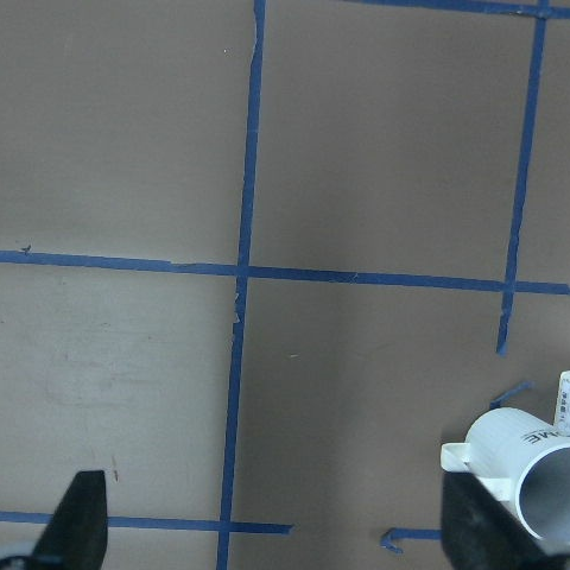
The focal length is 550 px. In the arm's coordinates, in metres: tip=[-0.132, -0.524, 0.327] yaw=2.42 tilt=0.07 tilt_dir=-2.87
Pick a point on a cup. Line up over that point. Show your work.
Cup: pixel (569, 466)
Going straight down, the gripper lands at: (231, 330)
Offset right in the picture ≈ 0.280 m
Offset up in the picture ≈ -0.115 m
Picture right, in the arm's axes = (cos(yaw), sin(yaw)) = (cos(2.42), sin(2.42)) = (-0.751, 0.661)
Picture up, in the arm's axes = (-sin(yaw), cos(yaw)) = (-0.661, -0.751)
Move = offset right × picture right + offset up × picture up = 0.280 × (-0.751, 0.661) + (-0.115) × (-0.661, -0.751) = (-0.134, 0.271) m
Goal = tip + move = (-0.132, -0.524) + (-0.134, 0.271) = (-0.266, -0.253) m
Distance to move = √((-0.134)² + 0.271²) = 0.302 m
Lined up already (within 0.02 m)? 0.302 ≥ 0.02, so no
